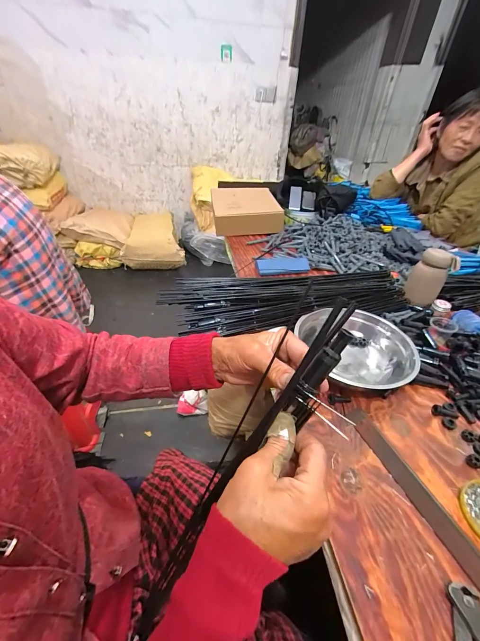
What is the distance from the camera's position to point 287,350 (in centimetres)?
29.9

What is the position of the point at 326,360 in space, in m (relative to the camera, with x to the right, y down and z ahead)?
(0.073, 0.034, 0.230)

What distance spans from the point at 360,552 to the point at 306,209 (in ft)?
3.62

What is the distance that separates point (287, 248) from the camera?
0.98 metres

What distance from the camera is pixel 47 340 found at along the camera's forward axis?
11.23 inches

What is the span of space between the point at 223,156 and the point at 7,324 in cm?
276.3

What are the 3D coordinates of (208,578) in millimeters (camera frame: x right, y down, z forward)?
(-20, 161, 171)

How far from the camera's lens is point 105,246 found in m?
2.23

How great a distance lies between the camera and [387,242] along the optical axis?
0.95 m

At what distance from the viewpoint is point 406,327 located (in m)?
0.63

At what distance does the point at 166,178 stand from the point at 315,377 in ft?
9.18

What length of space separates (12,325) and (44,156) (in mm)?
2510

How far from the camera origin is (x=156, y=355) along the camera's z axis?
345 mm

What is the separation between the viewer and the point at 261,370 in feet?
0.93

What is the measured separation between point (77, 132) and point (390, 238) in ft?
8.23

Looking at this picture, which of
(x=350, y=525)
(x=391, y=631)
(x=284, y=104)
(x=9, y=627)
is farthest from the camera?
(x=284, y=104)

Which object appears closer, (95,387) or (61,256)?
(95,387)

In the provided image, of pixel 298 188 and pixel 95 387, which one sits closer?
pixel 95 387

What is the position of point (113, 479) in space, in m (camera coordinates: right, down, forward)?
(-0.214, 0.267, 0.460)

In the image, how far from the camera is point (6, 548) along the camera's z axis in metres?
0.17

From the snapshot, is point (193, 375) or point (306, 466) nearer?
point (306, 466)

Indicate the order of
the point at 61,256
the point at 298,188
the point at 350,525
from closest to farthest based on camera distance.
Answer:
the point at 350,525
the point at 61,256
the point at 298,188

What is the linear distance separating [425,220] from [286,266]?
0.84 m
